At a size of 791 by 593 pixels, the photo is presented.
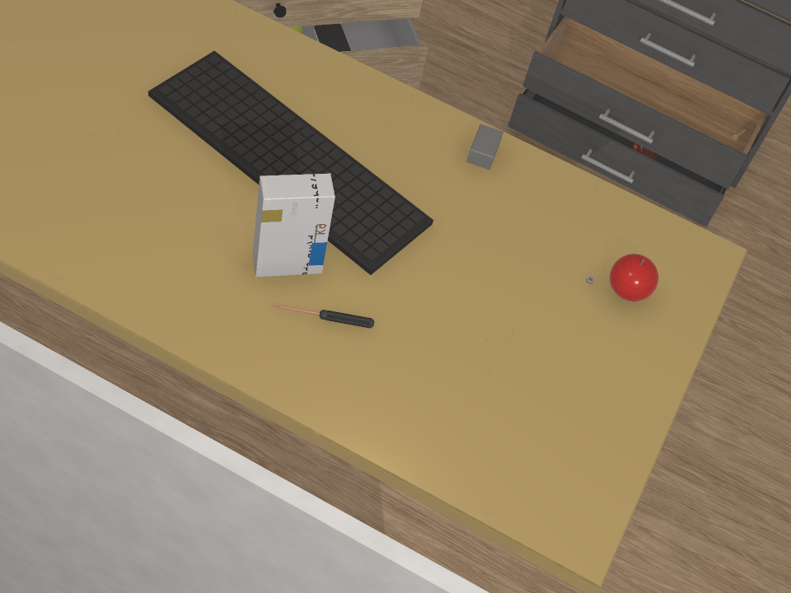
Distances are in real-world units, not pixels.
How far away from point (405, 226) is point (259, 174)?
215mm

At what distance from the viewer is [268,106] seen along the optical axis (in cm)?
172.0

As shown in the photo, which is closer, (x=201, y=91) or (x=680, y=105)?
(x=201, y=91)

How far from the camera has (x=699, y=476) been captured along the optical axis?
2.507 metres

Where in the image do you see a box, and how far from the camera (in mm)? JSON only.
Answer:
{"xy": [292, 224], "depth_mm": 1484}

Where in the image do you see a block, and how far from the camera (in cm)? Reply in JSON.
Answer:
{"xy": [484, 147], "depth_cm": 172.3}

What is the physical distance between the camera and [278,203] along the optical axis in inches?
56.94

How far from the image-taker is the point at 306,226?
4.900ft

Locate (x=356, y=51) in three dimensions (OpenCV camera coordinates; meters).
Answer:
(-0.087, -0.548, 2.660)

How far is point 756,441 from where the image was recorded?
2.580 meters

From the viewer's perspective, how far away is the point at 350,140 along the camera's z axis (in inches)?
68.09

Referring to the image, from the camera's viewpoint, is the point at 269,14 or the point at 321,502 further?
the point at 269,14

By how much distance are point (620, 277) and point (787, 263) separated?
1.453m

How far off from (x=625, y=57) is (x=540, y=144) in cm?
30.3

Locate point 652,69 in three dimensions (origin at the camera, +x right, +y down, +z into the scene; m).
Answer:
(0.639, -0.565, 2.963)

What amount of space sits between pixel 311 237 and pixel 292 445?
3.184 feet

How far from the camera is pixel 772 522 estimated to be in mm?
2470

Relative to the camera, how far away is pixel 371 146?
1729mm

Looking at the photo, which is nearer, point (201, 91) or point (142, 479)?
point (142, 479)
